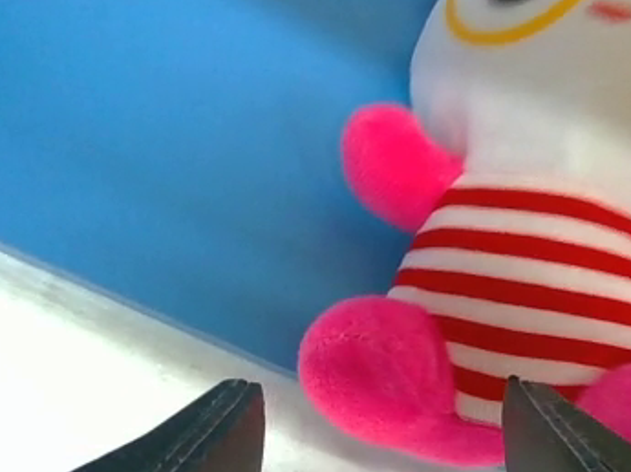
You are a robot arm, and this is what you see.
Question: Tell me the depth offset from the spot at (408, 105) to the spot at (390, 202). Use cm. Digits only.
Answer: -4.9

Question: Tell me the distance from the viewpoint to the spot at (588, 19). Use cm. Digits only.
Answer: 20.0

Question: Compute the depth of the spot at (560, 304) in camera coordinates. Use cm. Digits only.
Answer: 18.2

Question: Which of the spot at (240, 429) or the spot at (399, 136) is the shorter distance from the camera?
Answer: spot at (240, 429)

